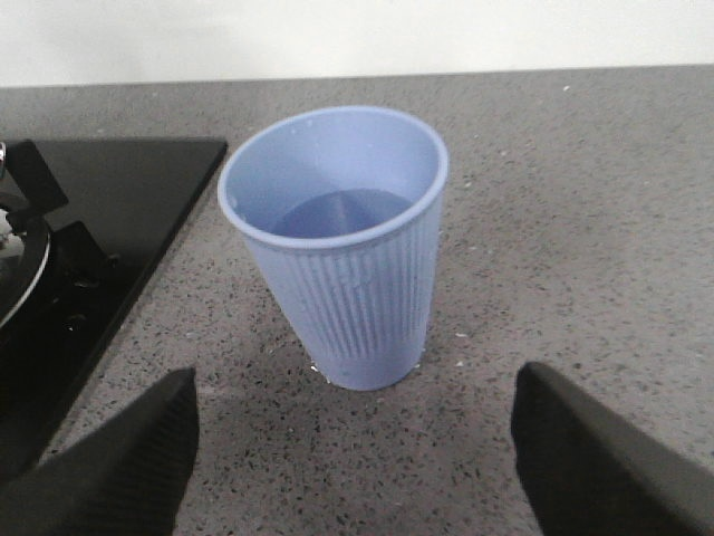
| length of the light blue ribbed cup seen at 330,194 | 105 millimeters |
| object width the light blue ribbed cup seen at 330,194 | 72 millimeters |
